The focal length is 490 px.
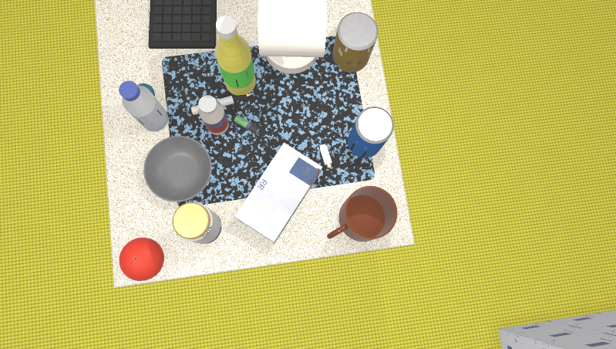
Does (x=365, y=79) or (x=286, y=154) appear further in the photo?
(x=365, y=79)

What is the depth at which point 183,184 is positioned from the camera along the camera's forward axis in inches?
36.29

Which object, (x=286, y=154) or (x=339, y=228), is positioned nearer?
(x=339, y=228)

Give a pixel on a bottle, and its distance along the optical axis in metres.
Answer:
[143,106], 0.824 metres

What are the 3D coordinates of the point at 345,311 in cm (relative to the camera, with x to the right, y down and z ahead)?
(13.5, 48.7, 175.0)

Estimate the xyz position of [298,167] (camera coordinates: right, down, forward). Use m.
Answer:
(-0.017, -0.013, 0.893)

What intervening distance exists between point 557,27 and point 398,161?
57.16 inches

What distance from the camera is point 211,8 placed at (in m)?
0.979

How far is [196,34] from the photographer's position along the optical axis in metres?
0.964

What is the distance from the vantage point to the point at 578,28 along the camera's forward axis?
6.524 ft

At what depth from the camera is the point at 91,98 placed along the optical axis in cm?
185.5

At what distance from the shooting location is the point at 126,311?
5.647 feet

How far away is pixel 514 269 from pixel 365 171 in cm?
113.2

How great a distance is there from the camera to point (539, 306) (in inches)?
70.07

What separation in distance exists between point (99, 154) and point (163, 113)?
1.041 m

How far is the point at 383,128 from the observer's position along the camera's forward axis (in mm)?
834

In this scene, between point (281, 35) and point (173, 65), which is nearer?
point (281, 35)

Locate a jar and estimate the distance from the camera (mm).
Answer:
(196, 223), 778 mm

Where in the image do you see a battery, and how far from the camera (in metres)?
(247, 124), 0.937 metres

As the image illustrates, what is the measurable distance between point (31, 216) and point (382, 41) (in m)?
1.462
